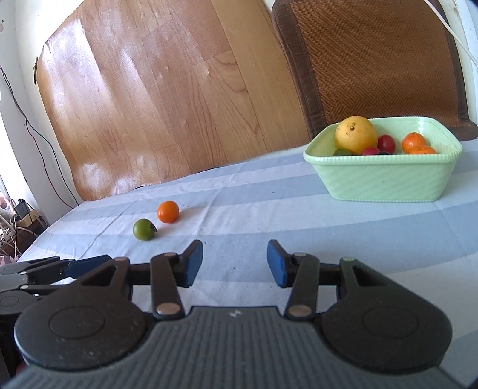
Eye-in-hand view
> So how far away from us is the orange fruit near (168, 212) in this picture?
11.7 inches
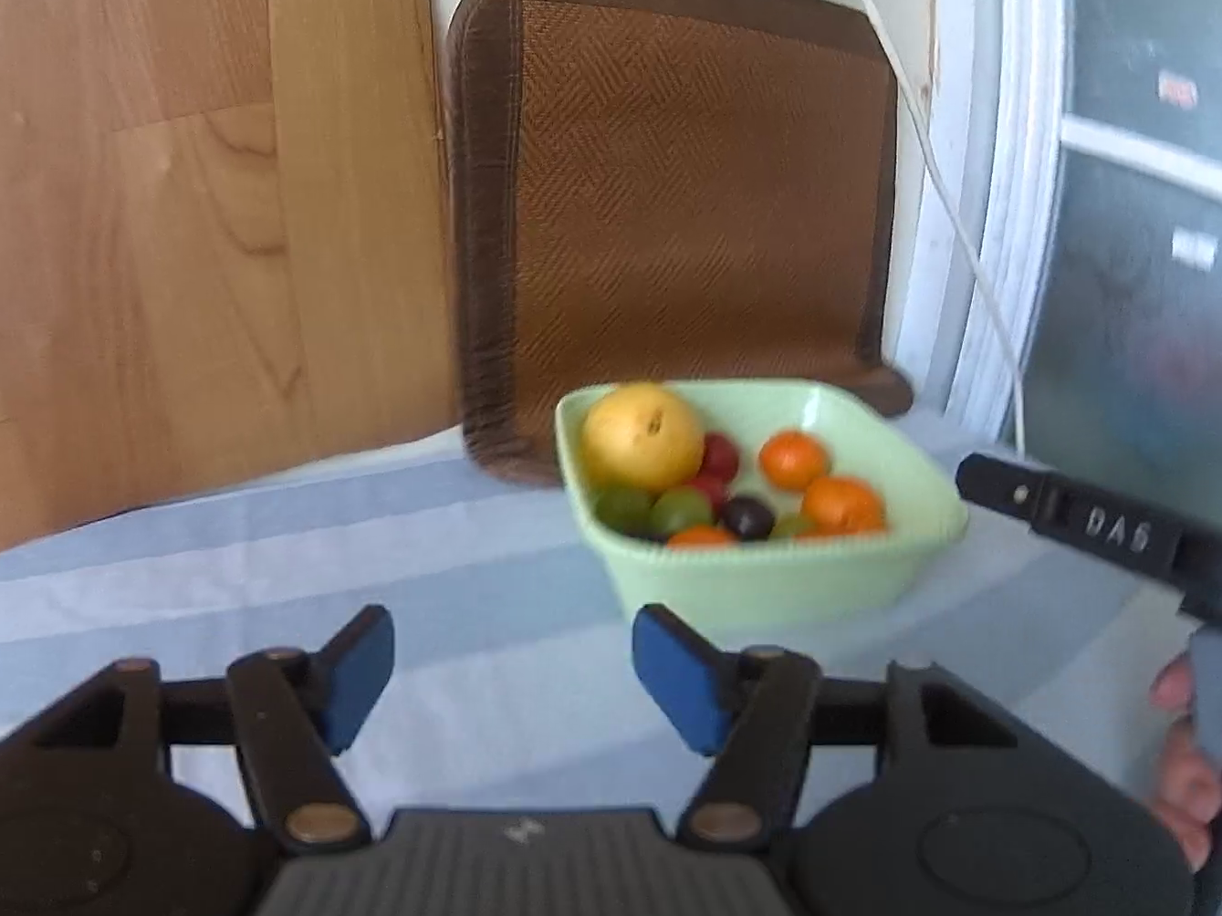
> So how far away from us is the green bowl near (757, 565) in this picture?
9.2 inches
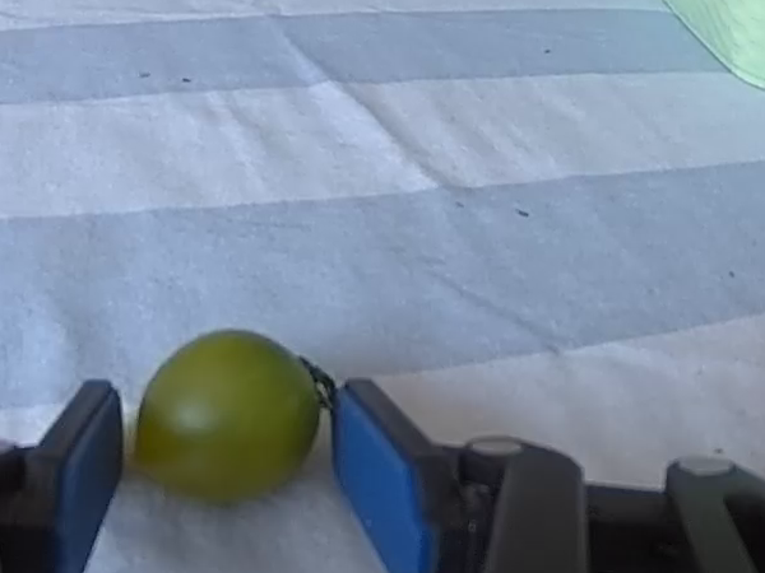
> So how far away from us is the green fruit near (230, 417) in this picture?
5.8 inches
